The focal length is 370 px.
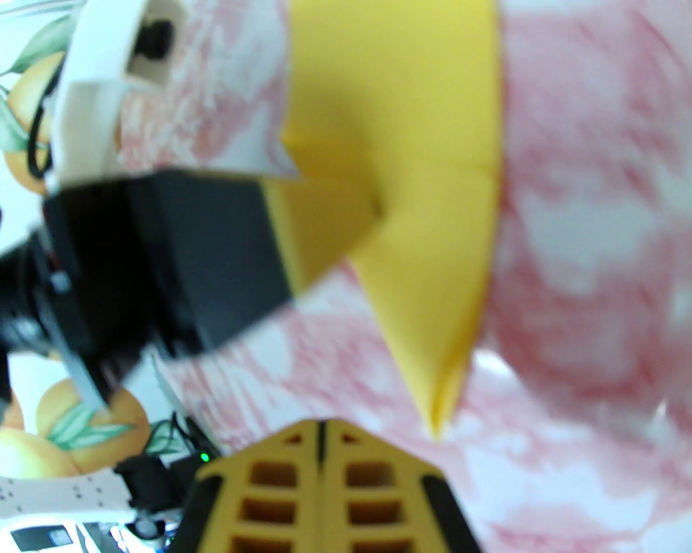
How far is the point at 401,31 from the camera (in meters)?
0.10

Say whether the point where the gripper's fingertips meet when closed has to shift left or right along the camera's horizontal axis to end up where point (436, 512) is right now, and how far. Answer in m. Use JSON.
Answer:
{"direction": "right", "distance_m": 0.017}

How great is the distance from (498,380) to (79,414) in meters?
0.76

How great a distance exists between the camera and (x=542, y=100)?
0.07 meters

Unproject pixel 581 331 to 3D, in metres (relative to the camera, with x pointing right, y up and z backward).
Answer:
(0.067, -0.018, -0.075)

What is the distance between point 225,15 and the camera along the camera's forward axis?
17.7 cm

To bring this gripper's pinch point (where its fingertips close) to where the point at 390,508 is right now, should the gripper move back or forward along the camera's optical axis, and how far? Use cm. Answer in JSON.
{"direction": "back", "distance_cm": 3.1}

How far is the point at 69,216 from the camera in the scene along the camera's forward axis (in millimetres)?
74

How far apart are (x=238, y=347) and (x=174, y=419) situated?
13.64 inches

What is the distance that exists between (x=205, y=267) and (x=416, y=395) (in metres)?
0.09

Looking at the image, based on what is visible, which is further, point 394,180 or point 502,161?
point 394,180

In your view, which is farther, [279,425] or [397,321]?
[279,425]

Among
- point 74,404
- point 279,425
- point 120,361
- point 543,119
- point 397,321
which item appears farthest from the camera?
point 74,404

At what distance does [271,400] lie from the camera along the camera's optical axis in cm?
22.5

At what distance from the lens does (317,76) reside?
12.8cm

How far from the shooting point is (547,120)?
0.235 feet

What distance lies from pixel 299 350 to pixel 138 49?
0.16 metres

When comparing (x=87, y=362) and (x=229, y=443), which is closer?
(x=87, y=362)

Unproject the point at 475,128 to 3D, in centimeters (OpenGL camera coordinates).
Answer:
(4.1, 3.7, -8.8)

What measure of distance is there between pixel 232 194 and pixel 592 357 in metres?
0.11

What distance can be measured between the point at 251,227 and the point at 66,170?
7.4 centimetres

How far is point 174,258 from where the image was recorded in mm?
100

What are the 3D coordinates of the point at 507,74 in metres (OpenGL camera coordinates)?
(0.048, 0.050, -0.076)

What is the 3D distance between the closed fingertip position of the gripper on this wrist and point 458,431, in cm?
5.2

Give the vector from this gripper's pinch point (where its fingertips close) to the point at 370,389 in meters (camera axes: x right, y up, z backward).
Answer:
(0.016, -0.004, -0.056)

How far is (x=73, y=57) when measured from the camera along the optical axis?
0.279 feet

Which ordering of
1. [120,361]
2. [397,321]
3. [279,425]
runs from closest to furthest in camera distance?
[120,361] → [397,321] → [279,425]
